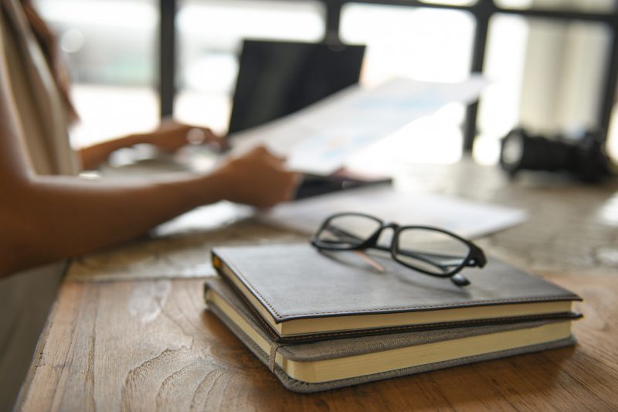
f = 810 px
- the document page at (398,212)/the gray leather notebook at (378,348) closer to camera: gray leather notebook
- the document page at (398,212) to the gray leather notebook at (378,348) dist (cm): 40.6
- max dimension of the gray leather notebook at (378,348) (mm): 210
